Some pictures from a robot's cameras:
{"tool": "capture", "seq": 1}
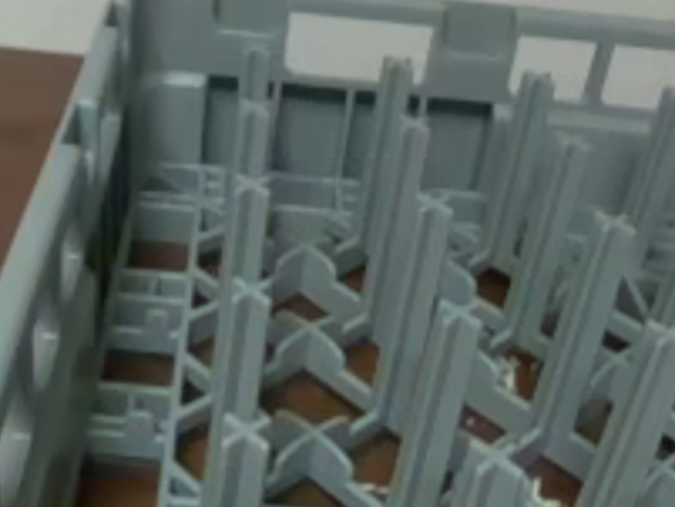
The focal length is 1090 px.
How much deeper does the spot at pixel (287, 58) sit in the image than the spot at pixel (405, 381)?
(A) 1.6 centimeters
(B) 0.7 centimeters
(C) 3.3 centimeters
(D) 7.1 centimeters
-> (D)
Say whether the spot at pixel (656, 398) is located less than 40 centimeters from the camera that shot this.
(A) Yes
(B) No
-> (A)
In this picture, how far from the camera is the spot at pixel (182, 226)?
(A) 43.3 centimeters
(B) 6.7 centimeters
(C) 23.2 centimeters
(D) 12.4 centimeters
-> (A)
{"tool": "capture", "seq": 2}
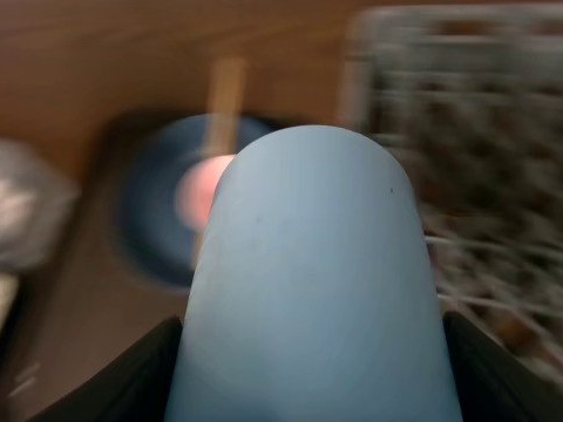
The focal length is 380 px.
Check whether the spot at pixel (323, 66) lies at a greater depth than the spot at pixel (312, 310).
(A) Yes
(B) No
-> (A)
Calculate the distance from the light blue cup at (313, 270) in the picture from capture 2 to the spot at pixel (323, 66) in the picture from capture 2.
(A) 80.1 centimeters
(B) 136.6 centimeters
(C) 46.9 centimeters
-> (C)
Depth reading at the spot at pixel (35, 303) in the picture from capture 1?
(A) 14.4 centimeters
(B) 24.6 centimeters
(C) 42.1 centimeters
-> (B)
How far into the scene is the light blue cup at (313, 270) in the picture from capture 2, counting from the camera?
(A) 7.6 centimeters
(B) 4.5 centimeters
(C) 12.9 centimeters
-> (A)
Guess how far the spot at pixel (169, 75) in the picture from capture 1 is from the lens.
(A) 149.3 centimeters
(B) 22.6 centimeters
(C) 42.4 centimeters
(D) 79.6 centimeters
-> (C)
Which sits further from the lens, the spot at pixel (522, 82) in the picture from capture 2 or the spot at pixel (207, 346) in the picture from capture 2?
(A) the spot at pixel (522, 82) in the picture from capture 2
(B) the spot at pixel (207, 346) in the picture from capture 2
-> (A)
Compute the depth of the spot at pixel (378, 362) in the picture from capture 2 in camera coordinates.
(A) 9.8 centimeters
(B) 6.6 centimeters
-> (B)
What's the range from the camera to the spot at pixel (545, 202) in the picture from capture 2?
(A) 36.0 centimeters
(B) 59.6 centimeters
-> (A)
